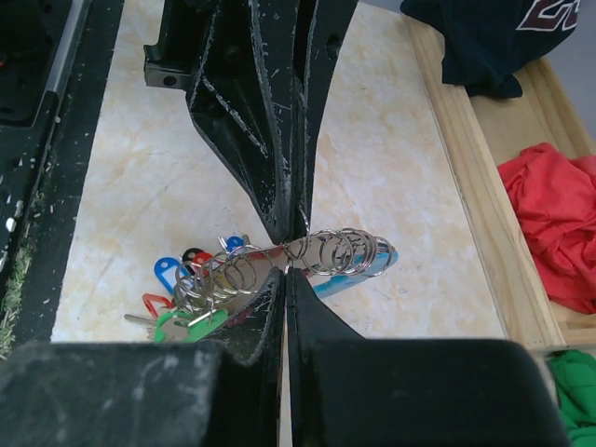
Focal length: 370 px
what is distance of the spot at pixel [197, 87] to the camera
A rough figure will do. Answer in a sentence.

The depth is 6 in.

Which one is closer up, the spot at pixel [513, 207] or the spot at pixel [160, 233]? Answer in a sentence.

I'd say the spot at pixel [160, 233].

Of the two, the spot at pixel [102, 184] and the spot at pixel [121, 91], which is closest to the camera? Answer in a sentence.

The spot at pixel [102, 184] is closest.

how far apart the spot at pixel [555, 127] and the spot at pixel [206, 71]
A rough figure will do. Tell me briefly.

~25 in

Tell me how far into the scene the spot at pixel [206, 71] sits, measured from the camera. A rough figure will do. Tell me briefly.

About 6 in from the camera.

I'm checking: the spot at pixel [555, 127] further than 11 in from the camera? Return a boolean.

true

